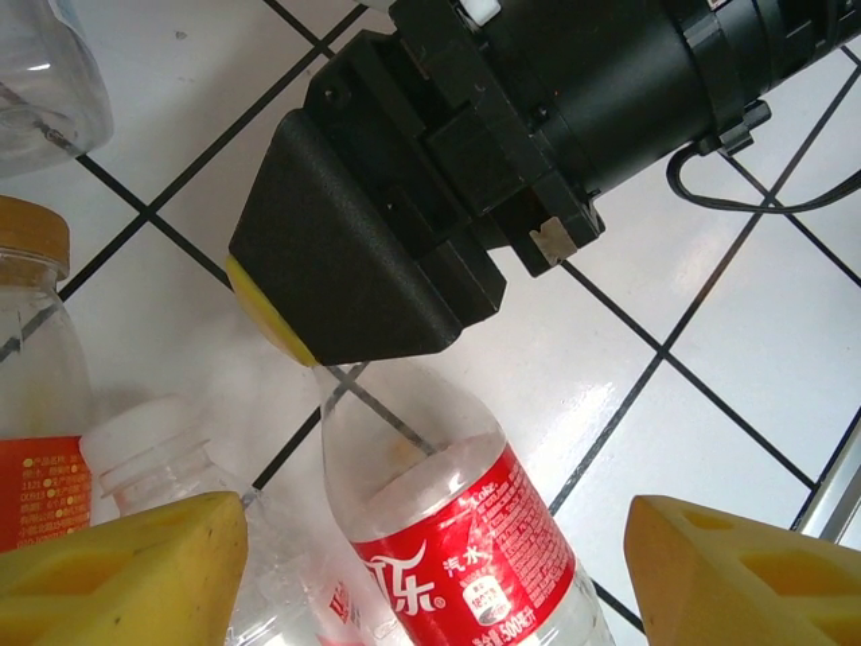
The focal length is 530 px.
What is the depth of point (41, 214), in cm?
16.6
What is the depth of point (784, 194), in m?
0.262
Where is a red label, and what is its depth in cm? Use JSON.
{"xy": [479, 572], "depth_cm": 15.0}
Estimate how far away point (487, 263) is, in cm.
12.8
